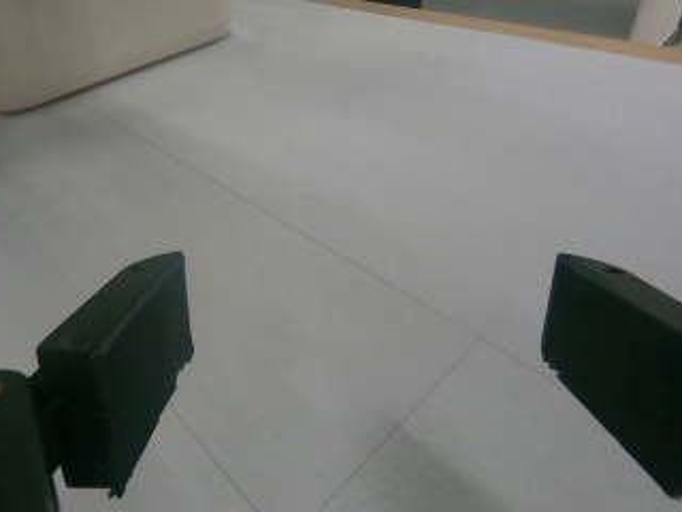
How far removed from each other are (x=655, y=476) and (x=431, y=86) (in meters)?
0.304

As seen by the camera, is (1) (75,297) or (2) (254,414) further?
(1) (75,297)

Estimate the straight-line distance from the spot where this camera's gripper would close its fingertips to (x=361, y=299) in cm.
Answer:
7.4

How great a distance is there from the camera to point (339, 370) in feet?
0.531

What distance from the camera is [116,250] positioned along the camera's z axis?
217mm

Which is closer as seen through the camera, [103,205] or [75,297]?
[75,297]

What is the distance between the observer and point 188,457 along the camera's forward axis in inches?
5.54

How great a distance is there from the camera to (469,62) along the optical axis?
365 mm

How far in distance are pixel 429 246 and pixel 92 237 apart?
0.538ft

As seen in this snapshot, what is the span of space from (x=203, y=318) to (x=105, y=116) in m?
0.228

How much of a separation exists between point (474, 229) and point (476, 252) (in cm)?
1.6

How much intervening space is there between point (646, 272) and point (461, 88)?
19.3 cm

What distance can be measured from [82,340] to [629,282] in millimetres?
92

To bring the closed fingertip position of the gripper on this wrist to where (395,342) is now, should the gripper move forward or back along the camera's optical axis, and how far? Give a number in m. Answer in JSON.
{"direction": "forward", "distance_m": 0.057}

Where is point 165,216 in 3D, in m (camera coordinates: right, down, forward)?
(-0.091, -0.020, 0.235)

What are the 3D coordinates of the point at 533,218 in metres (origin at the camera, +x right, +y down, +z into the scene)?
(0.089, -0.017, 0.217)

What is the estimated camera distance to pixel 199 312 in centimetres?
18.5

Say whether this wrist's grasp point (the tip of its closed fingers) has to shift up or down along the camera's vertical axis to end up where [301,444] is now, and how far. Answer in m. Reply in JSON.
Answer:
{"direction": "down", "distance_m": 0.052}

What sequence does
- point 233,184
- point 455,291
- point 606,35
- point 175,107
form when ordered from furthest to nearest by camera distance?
point 606,35 → point 175,107 → point 233,184 → point 455,291

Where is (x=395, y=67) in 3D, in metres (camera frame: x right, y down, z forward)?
(0.043, -0.149, 0.368)

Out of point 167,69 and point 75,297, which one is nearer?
point 75,297

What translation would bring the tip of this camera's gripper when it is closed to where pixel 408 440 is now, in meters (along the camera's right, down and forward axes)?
(0.016, 0.050, 0.029)

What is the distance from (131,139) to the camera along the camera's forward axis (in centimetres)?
30.1

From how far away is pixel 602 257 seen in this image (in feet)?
0.641

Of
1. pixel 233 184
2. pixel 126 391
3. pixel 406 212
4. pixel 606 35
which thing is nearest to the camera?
pixel 126 391

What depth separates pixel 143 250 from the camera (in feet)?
0.709

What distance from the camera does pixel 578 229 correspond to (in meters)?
0.210
